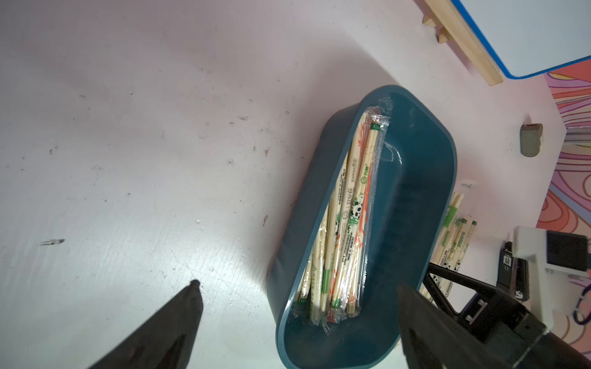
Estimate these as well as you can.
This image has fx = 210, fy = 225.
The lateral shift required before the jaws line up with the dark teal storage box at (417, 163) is sixteen centimetres right.
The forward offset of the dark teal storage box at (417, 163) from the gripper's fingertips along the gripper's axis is nineteen centimetres.
